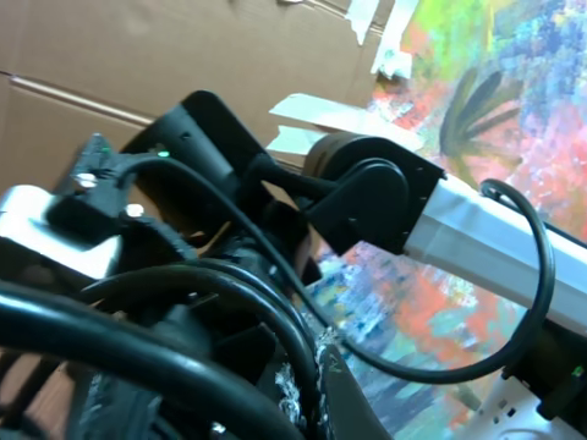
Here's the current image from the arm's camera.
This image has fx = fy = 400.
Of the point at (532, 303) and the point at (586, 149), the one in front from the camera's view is the point at (532, 303).
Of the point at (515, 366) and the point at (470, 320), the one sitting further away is the point at (470, 320).
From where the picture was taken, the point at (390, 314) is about 940 millimetres away.
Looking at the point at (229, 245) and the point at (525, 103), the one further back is the point at (525, 103).
